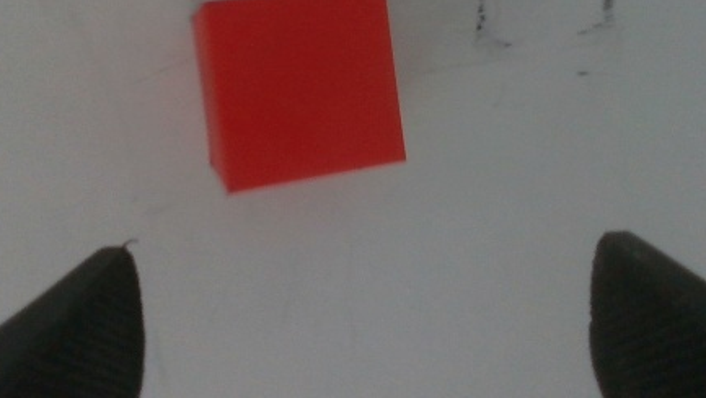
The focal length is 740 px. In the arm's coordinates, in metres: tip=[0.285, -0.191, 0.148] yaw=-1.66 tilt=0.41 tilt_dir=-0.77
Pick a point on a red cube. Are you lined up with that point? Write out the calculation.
Red cube: at (294, 48)
Spot straight below the gripper: (258, 174)
Offset right in the image ≈ 0.004 m
Offset up in the image ≈ 0.040 m
Image right, in the arm's axes = (cos(yaw), sin(yaw)) = (cos(-1.66), sin(-1.66)) = (-0.089, -0.996)
Image up, in the arm's axes = (-sin(yaw), cos(yaw)) = (0.996, -0.089)
Move = offset right × image right + offset up × image up = 0.004 × (-0.089, -0.996) + 0.040 × (0.996, -0.089) = (0.039, -0.008) m
Target = tip + move = (0.285, -0.191) + (0.039, -0.008) = (0.324, -0.199) m
Length of the move = √(0.039² + (-0.008)²) = 0.040 m
Lined up (within 0.02 m)? 0.040 ≥ 0.02, so no
